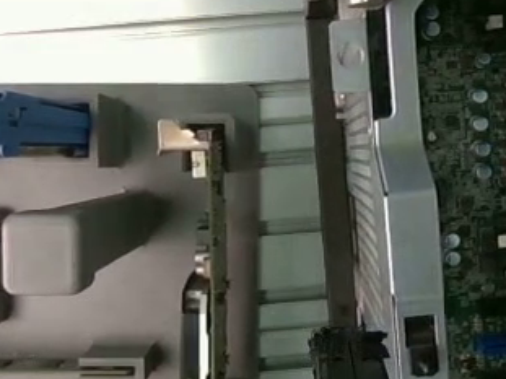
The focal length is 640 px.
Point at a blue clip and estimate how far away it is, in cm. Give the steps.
Location: (5, 121)
Edges: (17, 93), (17, 153)
Apparent size = 153 - 93 = 60 px
True size: about 2.3 cm
Depth = focal length * true size / apparent size = 640 * 2.3 / 60 = 24.5 cm
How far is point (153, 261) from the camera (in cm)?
36.5
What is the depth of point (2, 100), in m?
0.23
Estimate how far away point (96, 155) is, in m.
0.32
